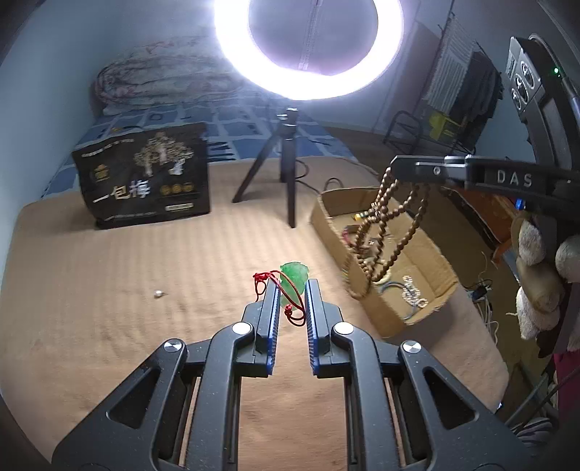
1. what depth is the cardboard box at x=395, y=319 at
Approximately 24.6 cm.
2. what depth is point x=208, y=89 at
Approximately 82.6 cm.
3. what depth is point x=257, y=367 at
Approximately 6.6 cm.
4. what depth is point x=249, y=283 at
Approximately 30.9 cm.
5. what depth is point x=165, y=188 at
Approximately 32.2 cm.
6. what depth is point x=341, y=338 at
Approximately 7.5 cm.
